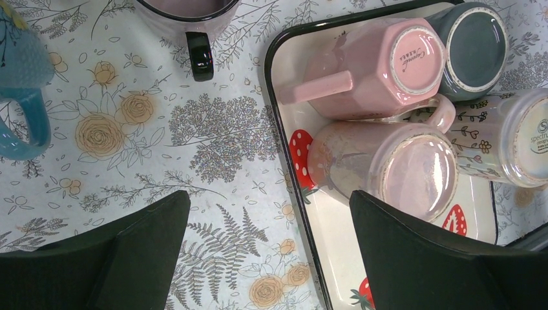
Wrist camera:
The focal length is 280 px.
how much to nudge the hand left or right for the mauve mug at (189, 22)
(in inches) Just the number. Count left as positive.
2.1
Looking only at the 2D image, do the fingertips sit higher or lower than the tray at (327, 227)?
higher
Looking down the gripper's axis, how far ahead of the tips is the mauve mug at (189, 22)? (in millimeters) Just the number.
100
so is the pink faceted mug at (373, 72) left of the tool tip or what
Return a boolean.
false
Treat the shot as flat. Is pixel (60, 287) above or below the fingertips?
below
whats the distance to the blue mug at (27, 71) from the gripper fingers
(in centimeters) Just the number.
18.0
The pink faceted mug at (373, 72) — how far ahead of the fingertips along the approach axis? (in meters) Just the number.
0.090
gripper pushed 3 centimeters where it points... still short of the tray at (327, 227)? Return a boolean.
true
